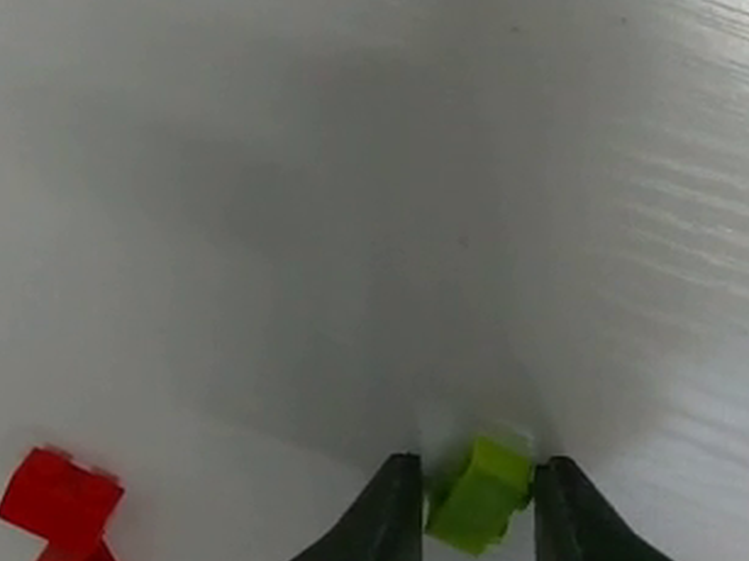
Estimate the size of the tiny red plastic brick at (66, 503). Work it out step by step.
Physical size ≈ 1.5 cm
Opposite edges: (14, 478), (106, 522)
Apparent size = √((106 − 14)² + (522 − 478)²) = 102 px
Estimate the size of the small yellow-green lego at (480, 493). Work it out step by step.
Physical size ≈ 1.7 cm
Opposite edges: (449, 542), (510, 450)
Apparent size = √((510 − 449)² + (542 − 450)²) = 110 px
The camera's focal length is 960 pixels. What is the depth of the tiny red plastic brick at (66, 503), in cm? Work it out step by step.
Distance = focal length × physical size ÷ apparent size = 960 × 1.5 ÷ 102 = 14.1 cm
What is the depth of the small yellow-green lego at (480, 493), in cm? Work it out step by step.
Distance = focal length × physical size ÷ apparent size = 960 × 1.7 ÷ 110 = 14.8 cm
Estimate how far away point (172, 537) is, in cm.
15.8
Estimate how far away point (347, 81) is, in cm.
12.3
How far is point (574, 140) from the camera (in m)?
0.126
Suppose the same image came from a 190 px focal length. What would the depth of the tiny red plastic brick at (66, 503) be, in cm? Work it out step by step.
Distance = focal length × physical size ÷ apparent size = 190 × 1.5 ÷ 102 = 2.8 cm
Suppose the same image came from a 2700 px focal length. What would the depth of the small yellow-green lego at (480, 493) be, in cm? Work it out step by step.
Distance = focal length × physical size ÷ apparent size = 2700 × 1.7 ÷ 110 = 41.7 cm
